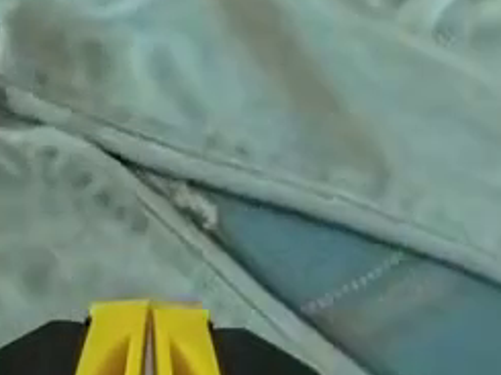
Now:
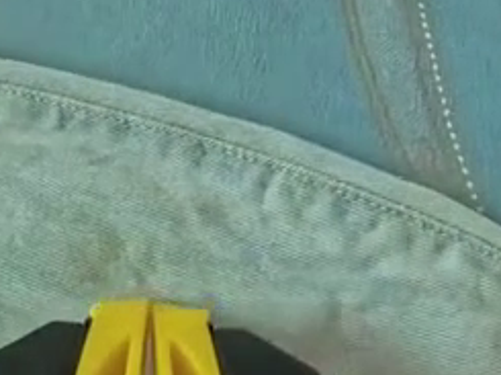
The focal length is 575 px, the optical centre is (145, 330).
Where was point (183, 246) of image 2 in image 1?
out of view
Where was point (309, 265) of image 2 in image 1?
out of view
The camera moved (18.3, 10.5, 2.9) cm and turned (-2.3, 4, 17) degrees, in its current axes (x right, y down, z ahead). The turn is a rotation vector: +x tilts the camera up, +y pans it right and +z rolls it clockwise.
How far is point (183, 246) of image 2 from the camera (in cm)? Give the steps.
Match in image 1: out of view, so can't triangulate
Depth ≈ 19.9 cm
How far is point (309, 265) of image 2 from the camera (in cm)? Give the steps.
Match in image 1: out of view, so can't triangulate
Depth ≈ 19.0 cm
